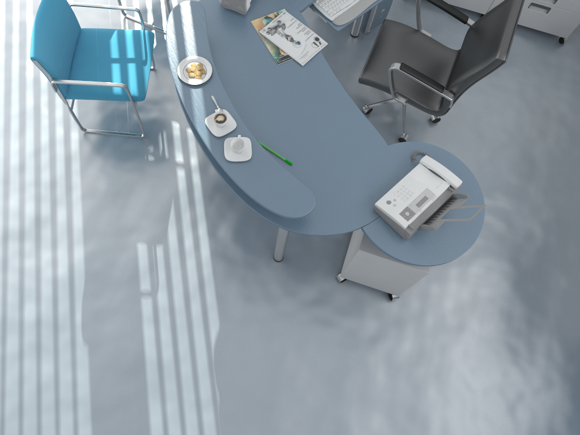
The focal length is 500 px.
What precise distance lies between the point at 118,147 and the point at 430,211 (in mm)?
1971

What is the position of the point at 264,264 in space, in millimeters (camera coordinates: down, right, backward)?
(278, -151, -2952)

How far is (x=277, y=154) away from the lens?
2.35 m

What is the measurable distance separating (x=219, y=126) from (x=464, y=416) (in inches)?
79.5

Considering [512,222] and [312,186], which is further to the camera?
[512,222]

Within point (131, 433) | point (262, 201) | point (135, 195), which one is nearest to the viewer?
point (262, 201)

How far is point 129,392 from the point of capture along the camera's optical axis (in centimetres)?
265

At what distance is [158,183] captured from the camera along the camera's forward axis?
308cm

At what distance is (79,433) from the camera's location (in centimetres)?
257

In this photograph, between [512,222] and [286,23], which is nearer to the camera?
[286,23]

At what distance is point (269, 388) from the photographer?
107 inches

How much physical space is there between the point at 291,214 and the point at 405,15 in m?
2.32

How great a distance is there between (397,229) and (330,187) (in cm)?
36

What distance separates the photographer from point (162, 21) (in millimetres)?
3505

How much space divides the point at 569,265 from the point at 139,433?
2.68m

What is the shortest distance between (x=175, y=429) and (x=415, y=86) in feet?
7.64

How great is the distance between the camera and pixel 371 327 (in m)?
2.87

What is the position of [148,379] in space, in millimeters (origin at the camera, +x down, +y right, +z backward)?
(864, -755, -2683)

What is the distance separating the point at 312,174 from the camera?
7.67 feet

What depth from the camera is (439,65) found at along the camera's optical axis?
10.0ft

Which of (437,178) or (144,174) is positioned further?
(144,174)

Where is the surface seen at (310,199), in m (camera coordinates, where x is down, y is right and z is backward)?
(-0.08, 0.09, -2.14)

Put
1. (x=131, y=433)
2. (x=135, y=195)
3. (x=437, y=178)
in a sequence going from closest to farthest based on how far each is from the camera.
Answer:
(x=437, y=178) → (x=131, y=433) → (x=135, y=195)
